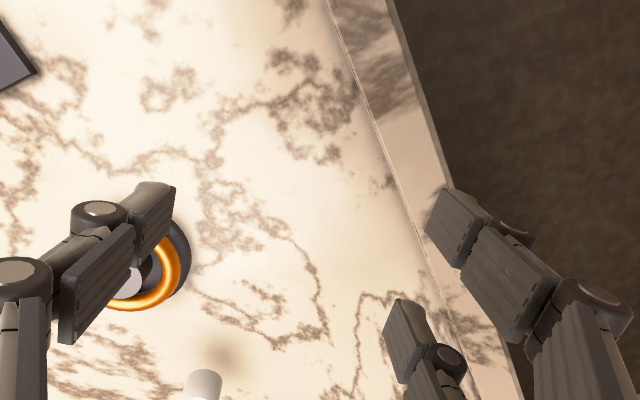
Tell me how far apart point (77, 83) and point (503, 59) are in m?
1.063

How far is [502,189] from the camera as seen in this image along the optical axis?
117.6 centimetres

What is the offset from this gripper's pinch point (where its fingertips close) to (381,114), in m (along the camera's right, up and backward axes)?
(0.052, 0.079, -0.114)

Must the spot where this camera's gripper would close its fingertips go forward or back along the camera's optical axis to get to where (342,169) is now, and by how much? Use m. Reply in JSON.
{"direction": "forward", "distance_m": 0.141}

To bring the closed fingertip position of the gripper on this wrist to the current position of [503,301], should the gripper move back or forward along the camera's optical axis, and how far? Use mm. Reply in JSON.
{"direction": "back", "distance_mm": 46}

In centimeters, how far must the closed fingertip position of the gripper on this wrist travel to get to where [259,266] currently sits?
17.7

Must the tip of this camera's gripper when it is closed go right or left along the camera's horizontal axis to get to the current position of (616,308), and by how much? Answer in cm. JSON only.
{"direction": "right", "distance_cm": 7.4}

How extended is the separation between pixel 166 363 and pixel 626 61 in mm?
1330

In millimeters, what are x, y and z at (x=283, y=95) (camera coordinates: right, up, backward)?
(-25, 73, -263)

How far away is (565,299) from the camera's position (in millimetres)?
87

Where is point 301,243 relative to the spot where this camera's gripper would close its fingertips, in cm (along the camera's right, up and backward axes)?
(-0.6, -1.5, -16.3)

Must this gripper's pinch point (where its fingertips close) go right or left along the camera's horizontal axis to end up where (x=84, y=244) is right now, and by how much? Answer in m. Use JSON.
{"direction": "left", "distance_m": 0.051}

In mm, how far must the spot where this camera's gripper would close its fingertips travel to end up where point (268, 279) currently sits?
184

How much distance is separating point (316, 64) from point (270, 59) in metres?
0.031

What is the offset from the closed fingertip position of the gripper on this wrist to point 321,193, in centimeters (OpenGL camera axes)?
(1.1, 2.5, -14.7)

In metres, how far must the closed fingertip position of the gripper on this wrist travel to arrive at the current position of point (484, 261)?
0.067

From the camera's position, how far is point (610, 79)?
1.065m

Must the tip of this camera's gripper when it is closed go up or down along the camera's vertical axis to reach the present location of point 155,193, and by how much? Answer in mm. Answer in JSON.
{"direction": "up", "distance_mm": 22}

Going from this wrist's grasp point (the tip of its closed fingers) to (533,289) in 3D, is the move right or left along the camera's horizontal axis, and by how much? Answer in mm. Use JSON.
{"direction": "right", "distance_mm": 61}

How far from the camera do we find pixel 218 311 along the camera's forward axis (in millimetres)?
329
